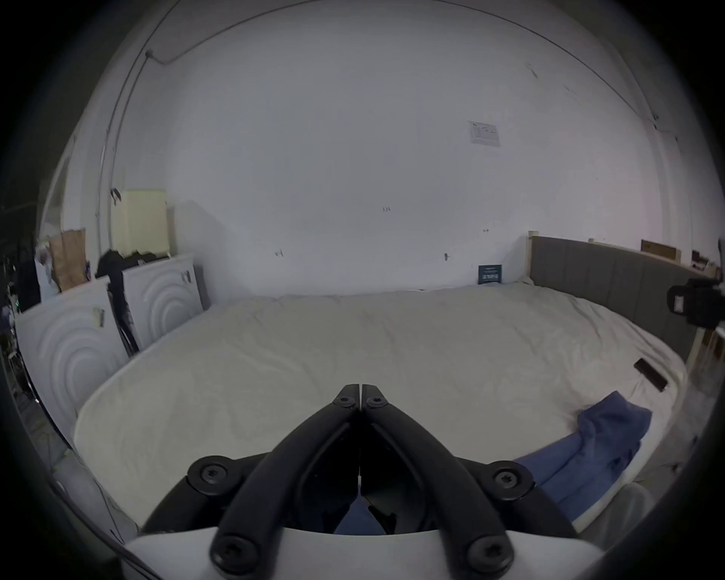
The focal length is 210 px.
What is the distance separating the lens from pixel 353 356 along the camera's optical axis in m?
0.571

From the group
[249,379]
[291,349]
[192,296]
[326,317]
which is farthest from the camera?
[192,296]

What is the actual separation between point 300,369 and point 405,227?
3.062ft

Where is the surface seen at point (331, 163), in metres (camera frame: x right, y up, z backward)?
(-0.174, 0.714, -1.062)

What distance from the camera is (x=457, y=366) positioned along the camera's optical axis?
0.485 metres

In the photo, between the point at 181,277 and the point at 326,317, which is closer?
the point at 326,317

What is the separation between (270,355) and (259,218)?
2.992 ft

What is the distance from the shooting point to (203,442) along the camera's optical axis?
0.876 ft

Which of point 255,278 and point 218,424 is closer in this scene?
point 218,424

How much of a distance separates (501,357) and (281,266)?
1177mm

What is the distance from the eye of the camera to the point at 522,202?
3.520ft

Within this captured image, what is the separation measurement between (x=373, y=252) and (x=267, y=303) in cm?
64.3

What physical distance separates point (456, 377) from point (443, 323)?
0.301 m

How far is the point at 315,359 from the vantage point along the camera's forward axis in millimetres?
560

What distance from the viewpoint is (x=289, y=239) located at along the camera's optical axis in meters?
1.179

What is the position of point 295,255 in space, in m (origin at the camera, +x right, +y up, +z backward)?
(-0.394, 0.210, -1.201)

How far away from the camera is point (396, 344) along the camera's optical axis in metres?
0.615

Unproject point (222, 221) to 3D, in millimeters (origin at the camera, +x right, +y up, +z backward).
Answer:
(-900, 451, -1149)

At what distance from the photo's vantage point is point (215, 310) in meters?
0.981

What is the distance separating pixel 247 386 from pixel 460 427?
47.4cm

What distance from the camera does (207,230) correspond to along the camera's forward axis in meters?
1.165

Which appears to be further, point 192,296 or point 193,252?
point 193,252

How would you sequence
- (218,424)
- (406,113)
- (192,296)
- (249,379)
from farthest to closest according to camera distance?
(192,296), (406,113), (249,379), (218,424)
